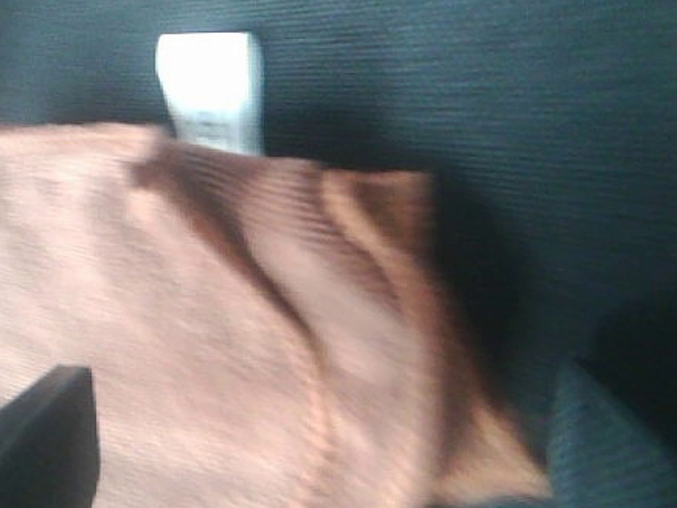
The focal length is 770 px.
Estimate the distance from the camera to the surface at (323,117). 15.7 centimetres
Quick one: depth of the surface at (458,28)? 14.0 centimetres
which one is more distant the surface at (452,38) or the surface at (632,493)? the surface at (452,38)
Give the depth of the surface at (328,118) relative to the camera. 15.7 centimetres
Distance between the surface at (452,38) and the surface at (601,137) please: 3.3 centimetres
